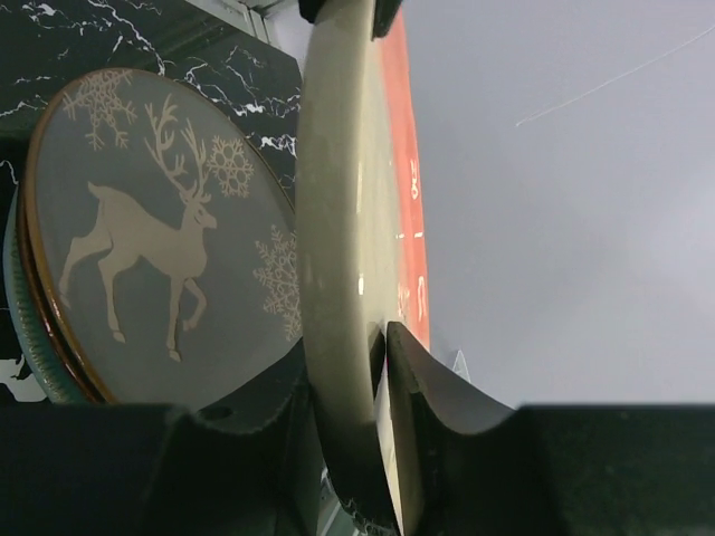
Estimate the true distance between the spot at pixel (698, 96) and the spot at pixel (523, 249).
approx 21.9cm
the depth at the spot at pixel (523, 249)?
The depth is 50.8cm.
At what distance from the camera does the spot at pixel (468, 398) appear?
8.0cm.
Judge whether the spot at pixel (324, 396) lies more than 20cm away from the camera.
no
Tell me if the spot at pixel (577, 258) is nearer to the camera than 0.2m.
no
